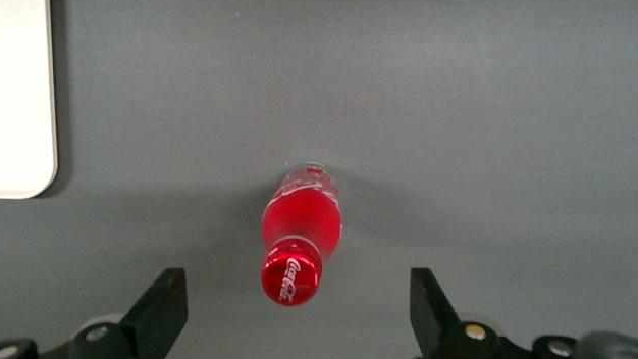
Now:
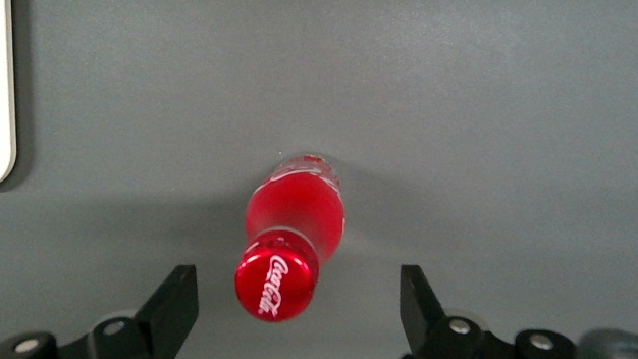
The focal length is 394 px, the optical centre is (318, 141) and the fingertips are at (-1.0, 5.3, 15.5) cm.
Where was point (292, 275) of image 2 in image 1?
[303, 272]
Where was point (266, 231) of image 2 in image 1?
[282, 238]
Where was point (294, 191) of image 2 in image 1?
[302, 205]
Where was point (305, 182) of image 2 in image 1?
[310, 196]
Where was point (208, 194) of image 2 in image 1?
[224, 199]
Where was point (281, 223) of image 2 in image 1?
[293, 232]
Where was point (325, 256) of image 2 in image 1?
[327, 255]
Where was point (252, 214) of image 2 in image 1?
[268, 223]
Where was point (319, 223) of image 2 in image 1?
[322, 231]
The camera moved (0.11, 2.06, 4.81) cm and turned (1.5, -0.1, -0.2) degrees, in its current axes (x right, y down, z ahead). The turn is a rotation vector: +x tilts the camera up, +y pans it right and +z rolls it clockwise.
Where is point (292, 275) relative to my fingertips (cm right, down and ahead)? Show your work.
In image 1: (303, 272)
Lens distortion: small, but there's too little parallax to triangulate reliably
Estimated depth: about 11.9 cm
Right of the camera = (x - centre x) * depth / focal length = (292 - 318) * 11.9 / 394 = -0.8 cm
Down from the camera = (y - centre y) * depth / focal length = (275 - 141) * 11.9 / 394 = 4.0 cm
Offset = (right, down, depth) - fingertips = (-0.8, 4.0, 11.9) - (-1.0, 5.3, 15.5) = (0.2, -1.3, -3.6) cm
Would closing now pinch that exact spot? maybe
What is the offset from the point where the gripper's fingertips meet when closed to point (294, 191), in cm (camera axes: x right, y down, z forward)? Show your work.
In image 1: (302, 205)
Lens distortion: small
Corrected for the turn = (302, 205) rotated by (-1.5, 0.1, 0.2) degrees = (302, 216)
Shift in y = 216 - 191 = 25 px
Pixels from centre = 216 - 141 = 75 px
Depth = (focal length * move down - pixels from centre * move ahead) / shift = (394 * 2.06 - 75 * 4.81) / 25 = (811.64 - 360.75) / 25 = 450.89 / 25 = 18.0 cm
Right of the camera = (x - centre x) * depth / focal length = (294 - 318) * 18.0 / 394 = -1.1 cm
Down from the camera = (y - centre y) * depth / focal length = (191 - 141) * 18.0 / 394 = 2.3 cm
Offset = (right, down, depth) - fingertips = (-1.1, 2.3, 18.0) - (-1.0, 5.3, 15.5) = (-0.1, -3.0, 2.5) cm
Would closing now pinch that exact spot? no
